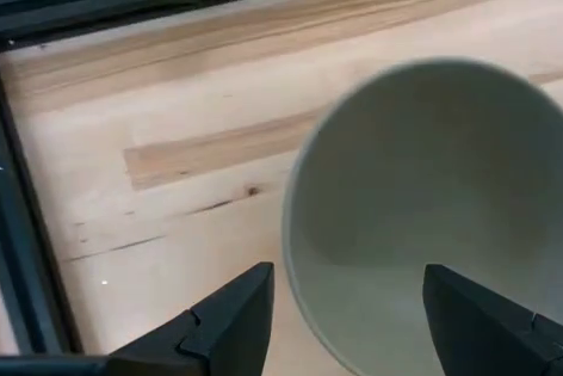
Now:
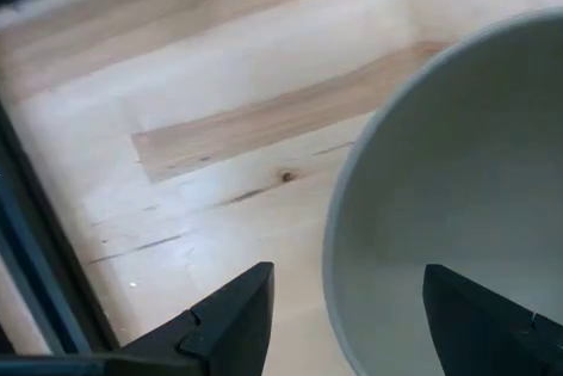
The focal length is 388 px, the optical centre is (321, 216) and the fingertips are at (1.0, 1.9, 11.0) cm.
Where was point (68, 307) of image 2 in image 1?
[44, 303]
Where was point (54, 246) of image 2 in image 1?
[38, 243]
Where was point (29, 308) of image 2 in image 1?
[5, 304]
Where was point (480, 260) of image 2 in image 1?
[405, 260]
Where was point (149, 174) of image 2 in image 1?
[134, 183]
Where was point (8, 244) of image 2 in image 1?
out of view
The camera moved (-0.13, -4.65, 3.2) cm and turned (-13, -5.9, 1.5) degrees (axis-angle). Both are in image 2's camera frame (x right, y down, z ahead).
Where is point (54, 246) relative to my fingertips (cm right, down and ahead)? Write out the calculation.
Match in image 1: (38, 243)
Lens distortion: small
Without the rotation = (38, 243) rotated by (13, 5.9, -1.5) degrees = (93, 162)
Parallax in y = 162 - 246 = -84 px
Pixels from centre = 162 - 216 = -54 px
Depth = (focal length * move down - pixels from centre * move ahead) / parallax = (388 * (-4.65) - (-54) * 3.2) / (-84) = (-1804.2 - (-172.8)) / (-84) = -1631.4 / (-84) = 19.4 cm
Right of the camera ~ -13.5 cm
Down from the camera ~ 1.5 cm
From the fingertips = (right, down, depth) - fingertips = (-13.5, 1.5, 19.4) - (1.0, 1.9, 11.0) = (-14.5, -0.4, 8.4) cm
Between the fingers? no
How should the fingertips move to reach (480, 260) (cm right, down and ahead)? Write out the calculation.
Match in image 1: (405, 260)
Lens distortion: small
Without the rotation = (405, 260) rotated by (13, 5.9, -1.5) degrees = (448, 169)
Parallax in y = 169 - 260 = -91 px
Pixels from centre = 169 - 216 = -47 px
Depth = (focal length * move down - pixels from centre * move ahead) / parallax = (388 * (-4.65) - (-47) * 3.2) / (-91) = (-1804.2 - (-150.4)) / (-91) = -1653.8 / (-91) = 18.2 cm
Right of the camera = (x - centre x) * depth / focal length = (480 - 321) * 18.2 / 388 = 7.5 cm
Down from the camera = (y - centre y) * depth / focal length = (260 - 216) * 18.2 / 388 = 2.1 cm
From the fingertips = (right, down, depth) - fingertips = (7.5, 2.1, 18.2) - (1.0, 1.9, 11.0) = (6.5, 0.2, 7.2) cm
Between the fingers? no
